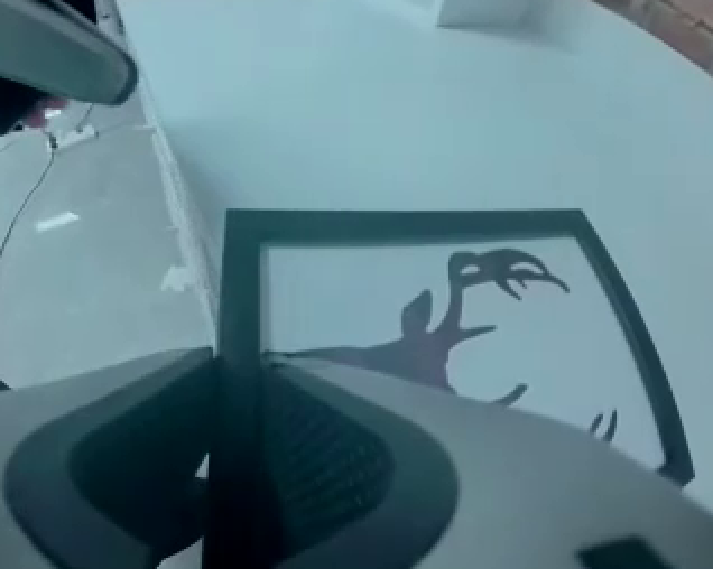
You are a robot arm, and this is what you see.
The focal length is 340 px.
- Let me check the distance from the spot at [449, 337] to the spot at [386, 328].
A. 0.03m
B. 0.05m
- A
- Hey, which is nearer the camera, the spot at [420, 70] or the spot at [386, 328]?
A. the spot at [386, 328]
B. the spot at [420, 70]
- A
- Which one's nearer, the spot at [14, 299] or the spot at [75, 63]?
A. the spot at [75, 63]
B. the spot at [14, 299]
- A
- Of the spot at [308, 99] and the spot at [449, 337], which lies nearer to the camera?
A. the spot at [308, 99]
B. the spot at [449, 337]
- B
